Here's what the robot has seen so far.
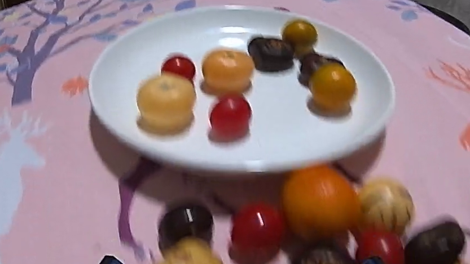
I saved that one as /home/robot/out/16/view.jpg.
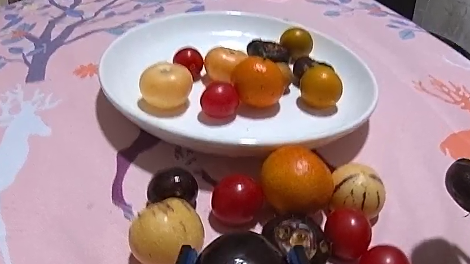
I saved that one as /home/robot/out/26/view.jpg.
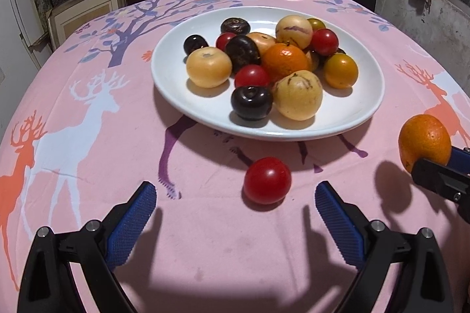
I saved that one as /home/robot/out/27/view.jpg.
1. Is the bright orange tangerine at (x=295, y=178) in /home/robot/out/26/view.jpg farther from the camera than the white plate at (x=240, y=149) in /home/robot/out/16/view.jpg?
No.
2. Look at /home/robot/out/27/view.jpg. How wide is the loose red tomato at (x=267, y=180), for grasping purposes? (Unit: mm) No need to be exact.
30 mm.
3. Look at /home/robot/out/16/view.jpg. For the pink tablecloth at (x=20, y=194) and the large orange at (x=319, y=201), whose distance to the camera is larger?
The pink tablecloth.
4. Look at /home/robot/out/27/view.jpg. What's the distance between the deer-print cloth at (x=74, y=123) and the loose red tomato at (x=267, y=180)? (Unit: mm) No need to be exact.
219 mm.
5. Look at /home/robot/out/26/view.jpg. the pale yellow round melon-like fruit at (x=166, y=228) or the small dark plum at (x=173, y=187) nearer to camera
The pale yellow round melon-like fruit.
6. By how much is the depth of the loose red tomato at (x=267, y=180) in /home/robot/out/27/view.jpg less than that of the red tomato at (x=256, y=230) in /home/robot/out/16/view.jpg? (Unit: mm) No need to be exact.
65 mm.
